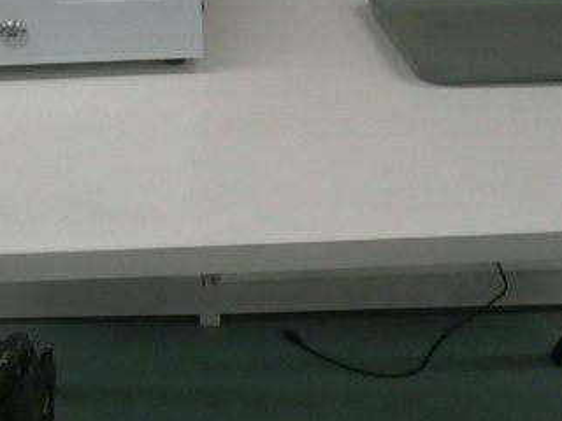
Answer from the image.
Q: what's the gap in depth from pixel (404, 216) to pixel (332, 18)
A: 332 mm.
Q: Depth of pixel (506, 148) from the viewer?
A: 489 mm.
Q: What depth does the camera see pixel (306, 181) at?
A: 446 mm.
